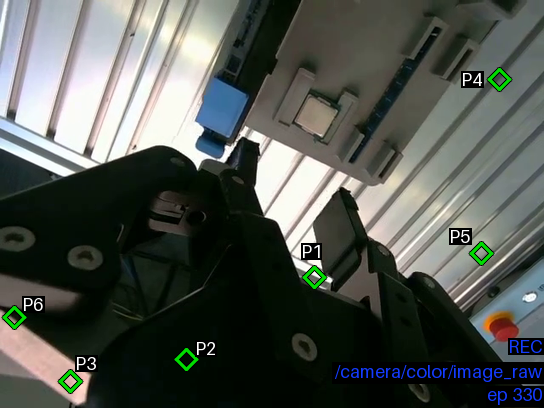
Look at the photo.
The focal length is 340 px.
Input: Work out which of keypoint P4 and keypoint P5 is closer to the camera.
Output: keypoint P4
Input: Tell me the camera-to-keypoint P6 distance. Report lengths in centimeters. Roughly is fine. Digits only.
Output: 6
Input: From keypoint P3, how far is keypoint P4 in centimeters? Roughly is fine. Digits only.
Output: 40
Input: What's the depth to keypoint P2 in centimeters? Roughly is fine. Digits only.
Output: 6
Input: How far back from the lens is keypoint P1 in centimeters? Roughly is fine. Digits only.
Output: 44
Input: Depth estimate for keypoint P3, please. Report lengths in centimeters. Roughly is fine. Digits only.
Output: 6
